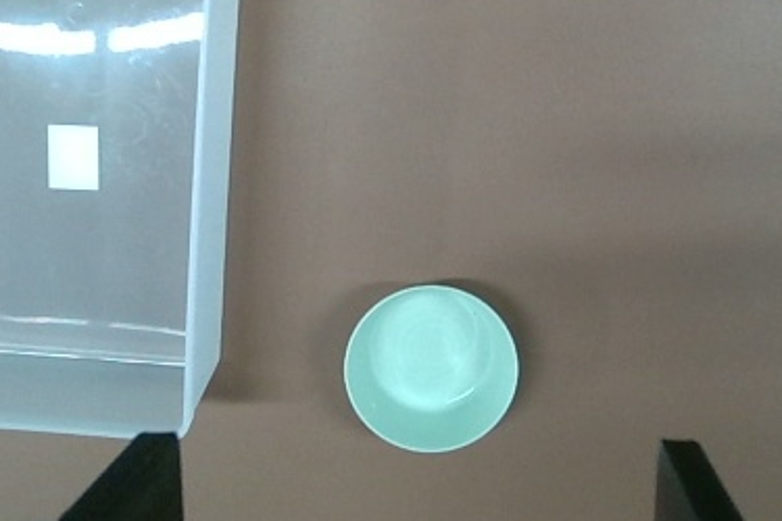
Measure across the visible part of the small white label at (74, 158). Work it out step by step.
Physical size ≈ 4.5 cm
Opposite edges: (74, 126), (74, 188)
Size in pixels = 188 − 126 = 62 px
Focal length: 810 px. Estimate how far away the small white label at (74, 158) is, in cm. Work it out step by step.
Distance from the camera = focal length × physical size ÷ size in pixels = 810 × 4.5 ÷ 62 = 58.8 cm
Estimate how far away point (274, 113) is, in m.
0.575
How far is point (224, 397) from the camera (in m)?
0.597
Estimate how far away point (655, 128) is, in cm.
58.5
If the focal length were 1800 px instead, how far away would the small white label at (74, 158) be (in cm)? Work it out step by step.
Distance from the camera = focal length × physical size ÷ size in pixels = 1800 × 4.5 ÷ 62 = 130.6 cm
